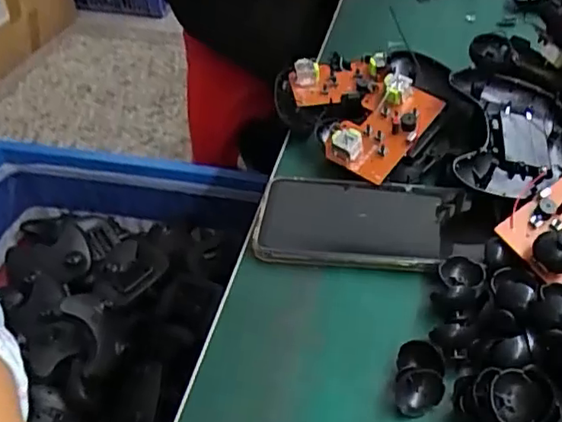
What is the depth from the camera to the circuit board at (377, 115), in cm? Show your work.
Opposite edges: (296, 61), (414, 148)
Actual size parallel to the image plane ≈ 11.4 cm
Size in pixels = √((414 − 296)² + (148 − 61)²) = 147 px
Focal length ≈ 580 px
Distance from the camera = focal length × actual size ÷ size in pixels = 580 × 11.4 ÷ 147 = 45.0 cm
